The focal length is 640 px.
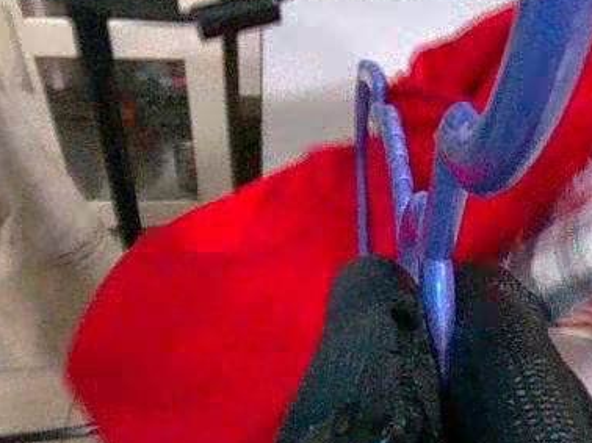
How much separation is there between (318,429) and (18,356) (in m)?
1.113

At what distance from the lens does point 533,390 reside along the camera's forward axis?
60mm

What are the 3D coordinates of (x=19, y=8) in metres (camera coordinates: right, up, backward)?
(-0.294, 0.229, -0.719)

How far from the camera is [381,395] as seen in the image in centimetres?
6.0

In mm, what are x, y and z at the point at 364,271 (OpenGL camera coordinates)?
(9, -7, -84)

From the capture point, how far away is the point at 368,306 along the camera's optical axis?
7.4 cm

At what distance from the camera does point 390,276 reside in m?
0.082

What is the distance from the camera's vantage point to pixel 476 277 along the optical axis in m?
0.080

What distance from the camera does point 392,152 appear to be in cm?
13.6

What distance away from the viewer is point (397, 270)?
0.084m

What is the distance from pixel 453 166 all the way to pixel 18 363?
3.640ft

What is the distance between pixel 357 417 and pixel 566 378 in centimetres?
2.3

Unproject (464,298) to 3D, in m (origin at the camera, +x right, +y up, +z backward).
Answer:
(0.021, -0.010, -0.076)

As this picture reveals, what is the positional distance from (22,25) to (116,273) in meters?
0.571

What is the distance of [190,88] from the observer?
78.2 cm

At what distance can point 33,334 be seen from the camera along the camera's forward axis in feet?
3.446

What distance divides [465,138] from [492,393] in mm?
26
